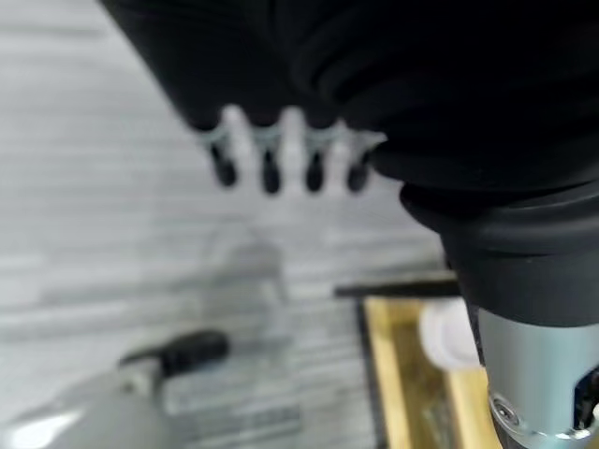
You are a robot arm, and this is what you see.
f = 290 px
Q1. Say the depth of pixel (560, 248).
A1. 7.1 centimeters

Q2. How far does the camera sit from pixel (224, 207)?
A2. 62.0 centimeters

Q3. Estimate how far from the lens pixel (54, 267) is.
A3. 52.7 centimeters

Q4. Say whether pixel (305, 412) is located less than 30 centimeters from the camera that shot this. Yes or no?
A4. No

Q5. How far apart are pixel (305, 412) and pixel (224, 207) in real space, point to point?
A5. 45.4 centimeters

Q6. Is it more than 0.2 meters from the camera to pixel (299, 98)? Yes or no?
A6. No

